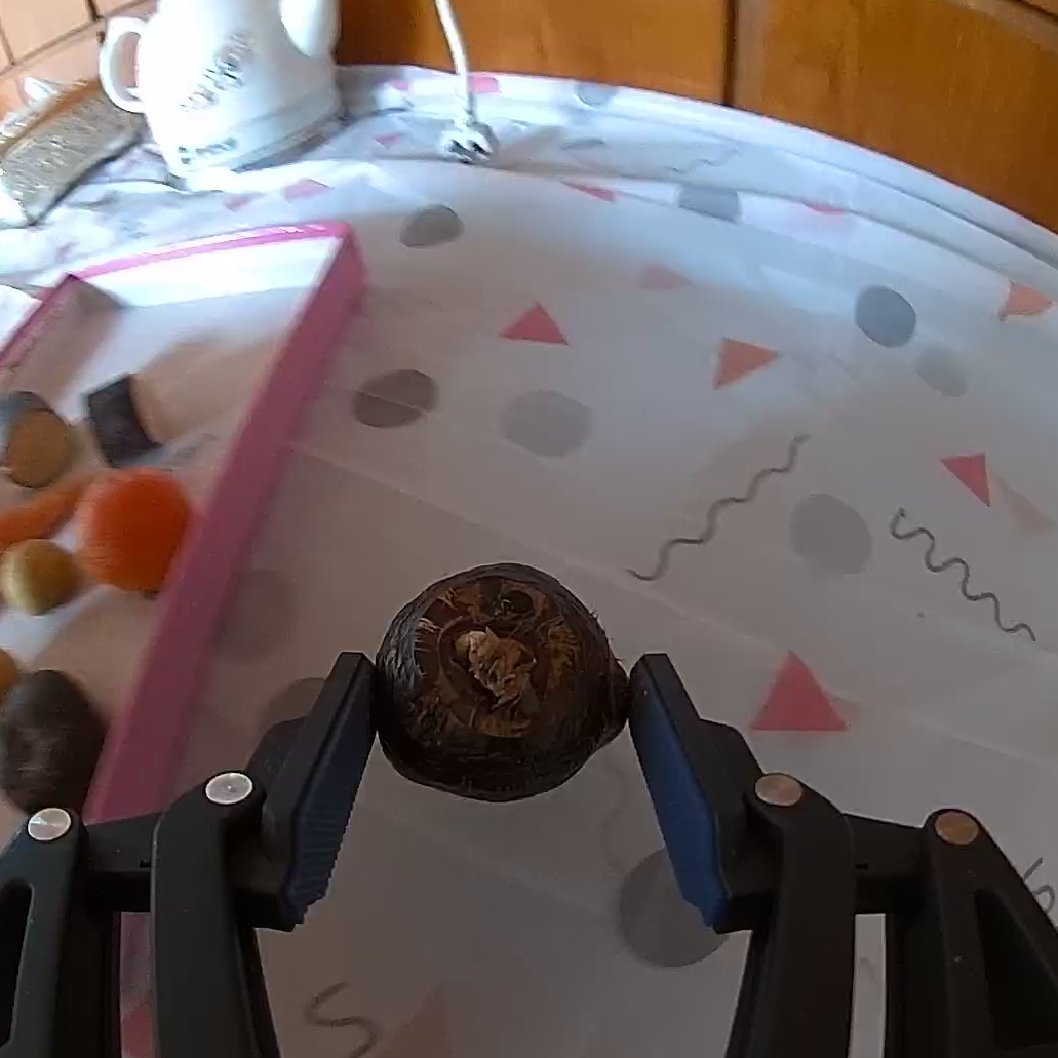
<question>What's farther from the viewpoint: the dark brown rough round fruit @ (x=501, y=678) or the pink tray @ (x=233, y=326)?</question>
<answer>The pink tray.</answer>
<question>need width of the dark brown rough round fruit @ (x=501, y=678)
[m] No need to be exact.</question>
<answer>Approximately 0.05 m.</answer>
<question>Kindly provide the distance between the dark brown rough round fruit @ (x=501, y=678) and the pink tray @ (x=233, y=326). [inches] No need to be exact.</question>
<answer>Approximately 9 in.</answer>
